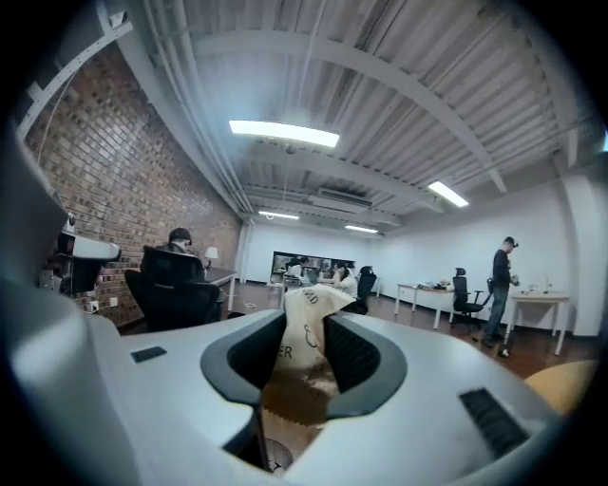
**Need depth of pixel (398, 253) from the camera. A rough figure will do.**
4.4 metres

**Let me know how far beyond pixel (318, 171) pixel (313, 198) sits along the viewing direction. A rough figure will do.**
1.1 metres

**Need depth of pixel (220, 261) from the camera. A rough figure will do.**
3.5 metres

**I want to know how far pixel (246, 191) is from the camera. A rough figure will do.**
3.5 metres

**how far away is pixel (325, 156) from the camera in this shot
A rough figure will do.**
2.2 metres

**Estimate how far from the lens pixel (407, 143) is. A rough figure will do.**
1.6 metres

**Any idea how far pixel (407, 143) is from pixel (318, 171)? A rough figure will do.**
1.5 metres

